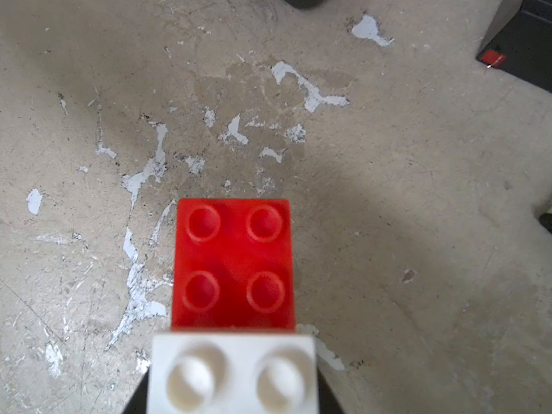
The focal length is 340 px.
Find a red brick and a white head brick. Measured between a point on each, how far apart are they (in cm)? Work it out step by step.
Red brick: at (232, 265), depth ≈ 8.9 cm
White head brick: at (232, 384), depth ≈ 6.5 cm
Difference in the image plane ≈ 1.6 cm
Depth difference = 8.9 − 6.5 = 2.4 cm
Distance = √(difference in the image plane² + depth difference²) = √(1.6² + 2.4²) = 2.9 cm
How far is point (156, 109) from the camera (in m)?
0.256
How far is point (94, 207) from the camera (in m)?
0.240
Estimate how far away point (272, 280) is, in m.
0.086
